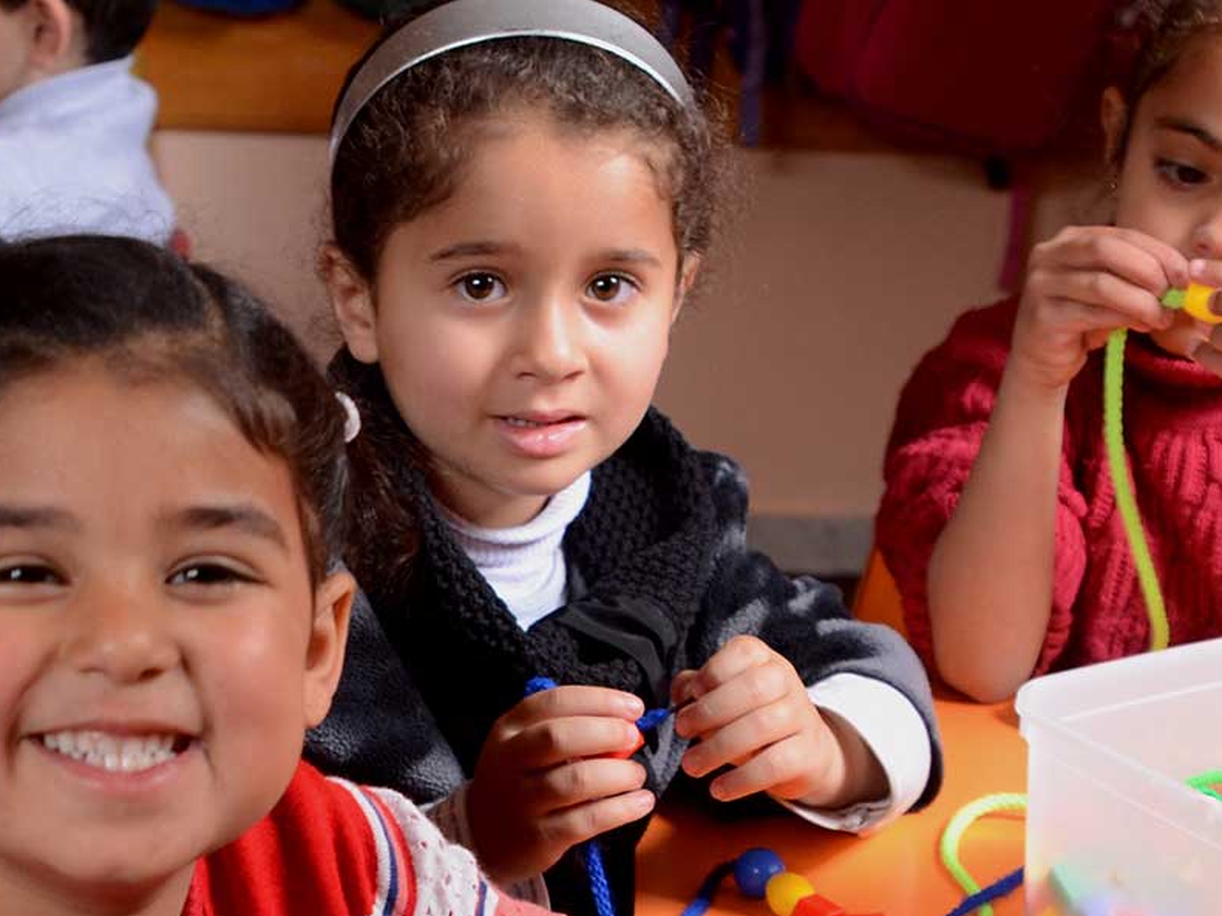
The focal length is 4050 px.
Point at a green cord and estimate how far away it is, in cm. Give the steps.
Pixel: (1130, 490)
Opposite edges: (1108, 335), (1154, 651)
Size in the image = √((1154 - 1108)² + (651 - 335)²) = 319 px
Real size ≈ 14.5 cm
Depth = focal length × real size / size in the image = 4050 × 14.5 / 319 = 184.1 cm
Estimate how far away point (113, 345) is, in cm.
140.3
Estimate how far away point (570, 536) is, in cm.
184.7
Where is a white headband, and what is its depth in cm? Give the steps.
Pixel: (502, 27)
Opposite edges: (345, 79), (654, 36)
Size in the image = √((654 - 345)² + (79 - 36)²) = 312 px
Real size ≈ 13.8 cm
Depth = focal length × real size / size in the image = 4050 × 13.8 / 312 = 179.1 cm
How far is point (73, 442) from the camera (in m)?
1.38
